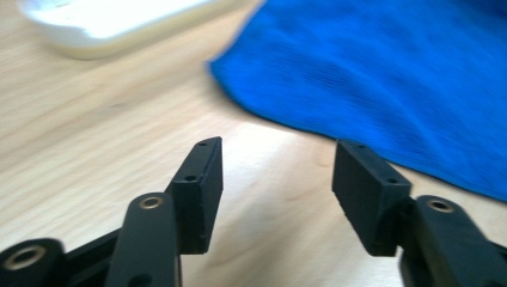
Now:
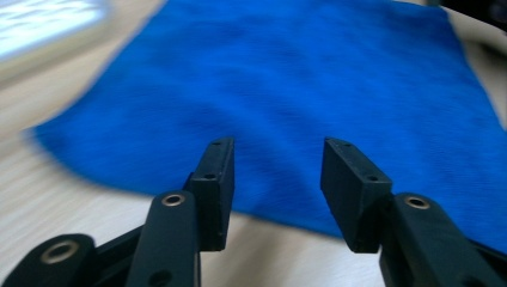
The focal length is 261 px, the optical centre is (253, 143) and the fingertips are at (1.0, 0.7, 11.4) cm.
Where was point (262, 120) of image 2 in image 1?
[379, 84]
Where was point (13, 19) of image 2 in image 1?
out of view
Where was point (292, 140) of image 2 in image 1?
[407, 104]
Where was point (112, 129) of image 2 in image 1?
[257, 74]
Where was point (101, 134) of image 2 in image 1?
[249, 76]
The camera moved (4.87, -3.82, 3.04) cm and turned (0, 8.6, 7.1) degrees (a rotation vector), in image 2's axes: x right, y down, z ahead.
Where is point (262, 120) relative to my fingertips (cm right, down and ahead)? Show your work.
Same point in image 1: (379, 84)
Lens distortion: small
Corrected for the turn = (379, 84) rotated by (0, -8.6, -7.1) degrees = (326, 75)
Shift in x = 326 − 262 = 64 px
Pixels from centre = 326 − 253 = 73 px
Depth = (focal length × move right − pixels from centre × move ahead) ÷ shift = (261 × 4.87 − 73 × 3.04) ÷ 64 = (1271.07 − 221.92) ÷ 64 = 1049.15 ÷ 64 = 16.4 cm
Right of the camera = (x − centre x) × depth ÷ focal length = (262 − 253) × 16.4 ÷ 261 = 0.6 cm
Down from the camera = (y − centre y) × depth ÷ focal length = (120 − 143) × 16.4 ÷ 261 = -1.4 cm
Offset = (right, down, depth) − fingertips = (0.6, -1.4, 16.4) − (1.0, 0.7, 11.4) = (-0.4, -2.1, 5.0) cm
Between the fingers? no
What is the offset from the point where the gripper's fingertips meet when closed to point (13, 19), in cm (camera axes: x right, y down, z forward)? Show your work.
Same point in image 1: out of view, so can't triangulate
Depth by eye ≈ 17.3 cm
Right of the camera = (x − centre x) × depth ÷ focal length = (13 − 253) × 17.3 ÷ 261 = -15.9 cm
Down from the camera = (y − centre y) × depth ÷ focal length = (19 − 143) × 17.3 ÷ 261 = -8.2 cm
Offset = (right, down, depth) − fingertips = (-15.9, -8.2, 17.3) − (1.0, 0.7, 11.4) = (-16.9, -8.9, 5.9) cm
Between the fingers? no
